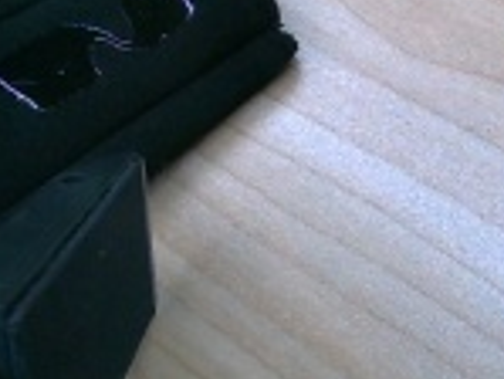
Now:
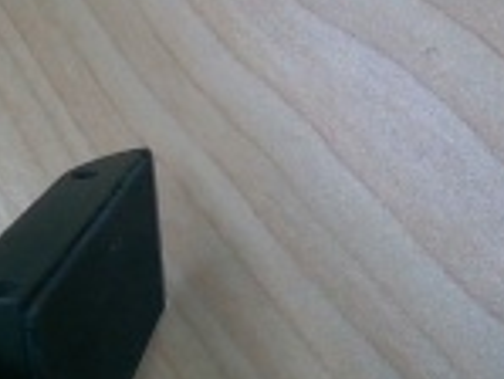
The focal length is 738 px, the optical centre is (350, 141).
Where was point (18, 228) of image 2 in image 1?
on the gripper
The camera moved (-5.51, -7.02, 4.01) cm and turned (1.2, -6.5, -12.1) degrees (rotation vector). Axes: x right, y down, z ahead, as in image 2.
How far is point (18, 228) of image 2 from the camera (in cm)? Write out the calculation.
In image 1: it moves with the camera, so can't triangulate
Estimated depth: about 7.0 cm
